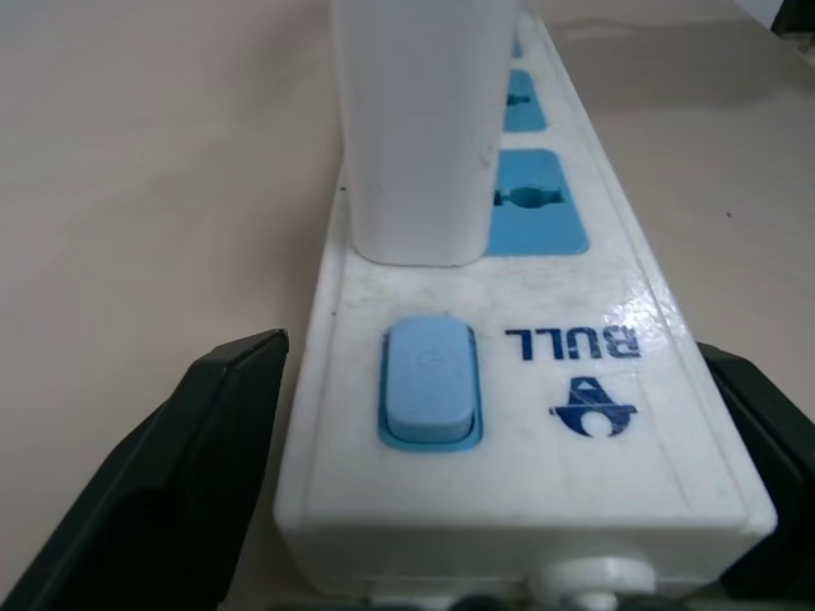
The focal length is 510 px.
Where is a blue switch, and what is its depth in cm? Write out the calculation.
Location: (431, 401)
Edges: (381, 383), (478, 383)
Apparent size = 478 - 381 = 97 px
Real size ~ 1.3 cm
Depth = focal length * real size / apparent size = 510 * 1.3 / 97 = 6.8 cm
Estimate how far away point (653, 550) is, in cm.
6.0
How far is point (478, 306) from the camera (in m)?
0.079
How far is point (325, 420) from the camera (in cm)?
6.6
